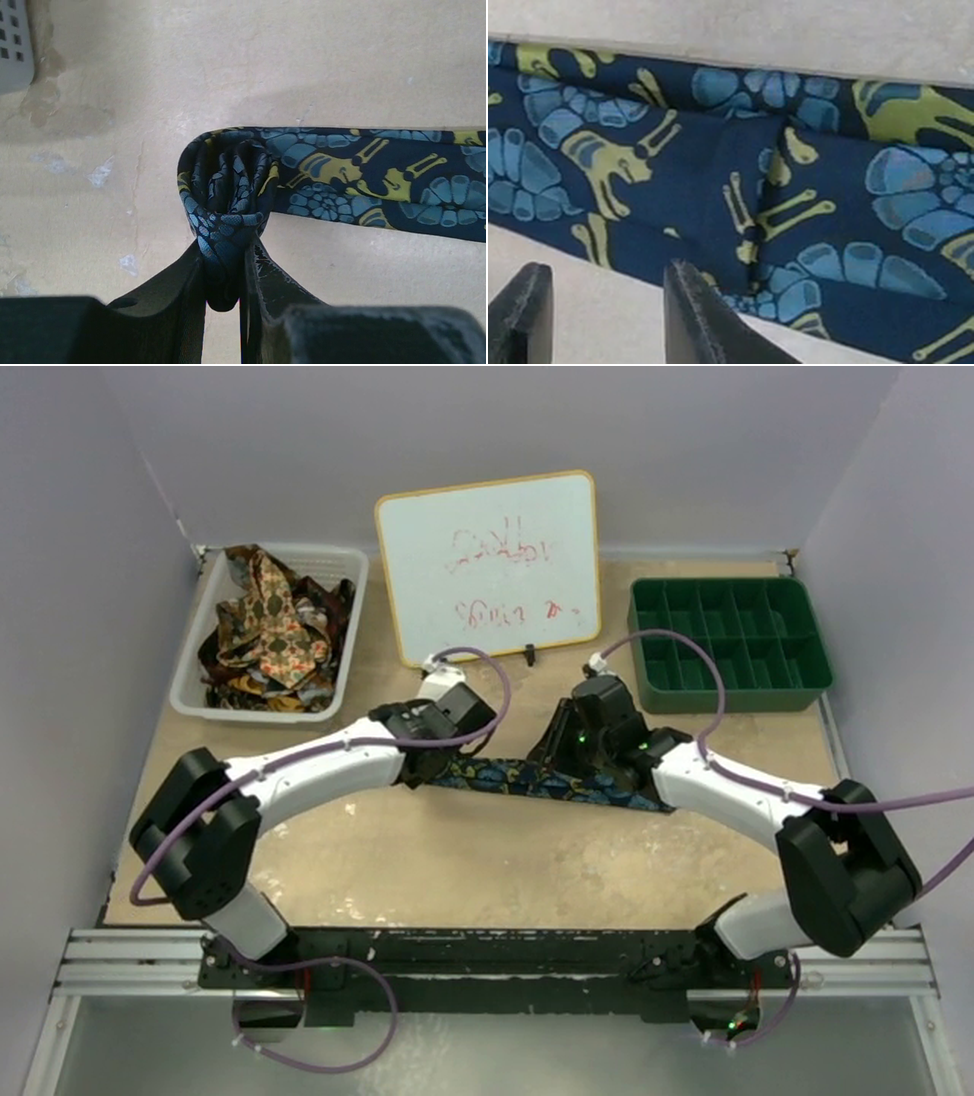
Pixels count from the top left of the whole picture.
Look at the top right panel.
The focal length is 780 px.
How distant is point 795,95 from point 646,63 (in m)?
0.04

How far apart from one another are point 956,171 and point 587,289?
120mm

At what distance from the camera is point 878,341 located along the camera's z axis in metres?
0.19

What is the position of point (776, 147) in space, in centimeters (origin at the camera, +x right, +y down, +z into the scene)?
(0.9, -0.8, 18.3)

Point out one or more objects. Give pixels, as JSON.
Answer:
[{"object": "flat tie", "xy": [917, 205]}]

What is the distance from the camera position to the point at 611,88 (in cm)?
20.8

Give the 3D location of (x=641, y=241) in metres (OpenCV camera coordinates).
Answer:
(-0.025, 0.016, 0.207)

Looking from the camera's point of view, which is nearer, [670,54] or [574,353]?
[670,54]

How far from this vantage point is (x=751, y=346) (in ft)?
0.33

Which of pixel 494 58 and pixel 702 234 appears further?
pixel 494 58

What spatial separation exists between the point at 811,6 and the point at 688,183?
2.01 inches

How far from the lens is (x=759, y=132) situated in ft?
0.60

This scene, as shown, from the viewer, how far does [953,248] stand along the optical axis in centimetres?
17.3

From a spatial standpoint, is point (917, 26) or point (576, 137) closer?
point (917, 26)

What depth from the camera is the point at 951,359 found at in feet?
0.61

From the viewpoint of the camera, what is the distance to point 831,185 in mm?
180

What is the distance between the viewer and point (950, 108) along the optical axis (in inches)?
6.79

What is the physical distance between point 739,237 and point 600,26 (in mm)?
70
